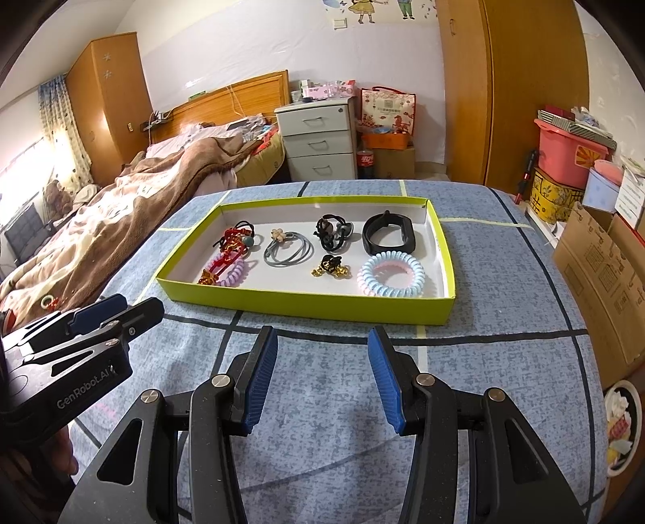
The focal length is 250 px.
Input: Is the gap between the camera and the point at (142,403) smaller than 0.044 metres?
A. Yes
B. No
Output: B
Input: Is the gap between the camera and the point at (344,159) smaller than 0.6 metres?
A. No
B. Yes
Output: A
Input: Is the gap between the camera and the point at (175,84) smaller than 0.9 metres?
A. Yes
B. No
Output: B
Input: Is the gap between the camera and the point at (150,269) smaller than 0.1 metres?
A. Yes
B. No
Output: B
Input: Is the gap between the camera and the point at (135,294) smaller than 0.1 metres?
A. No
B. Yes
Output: A
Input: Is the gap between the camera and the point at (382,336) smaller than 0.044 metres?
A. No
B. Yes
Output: A
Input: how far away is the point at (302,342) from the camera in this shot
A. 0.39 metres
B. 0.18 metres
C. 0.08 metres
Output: B
